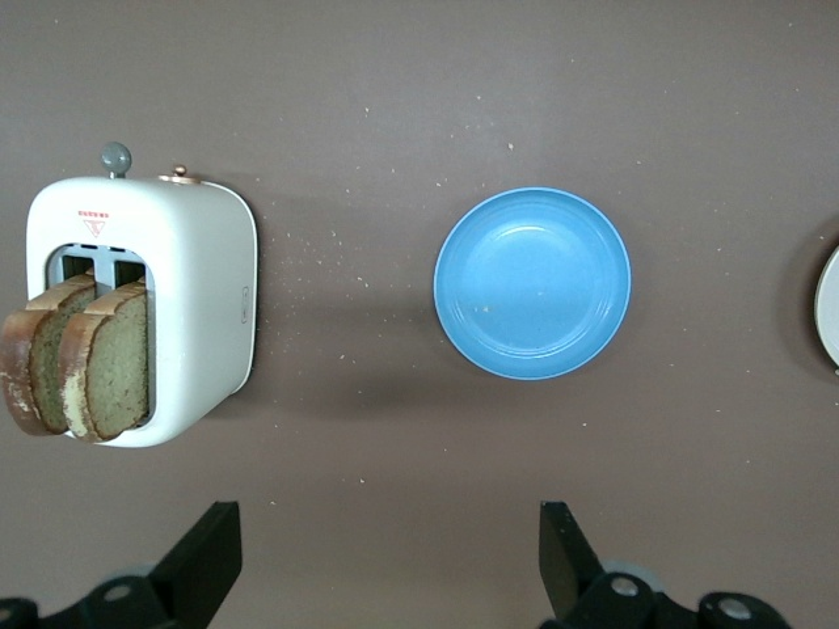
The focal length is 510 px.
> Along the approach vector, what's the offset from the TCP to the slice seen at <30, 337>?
Roughly 17.7 cm.
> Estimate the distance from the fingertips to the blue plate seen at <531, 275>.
Roughly 40.2 cm.
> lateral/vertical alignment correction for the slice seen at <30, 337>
25.4 cm left / 3.5 cm up.
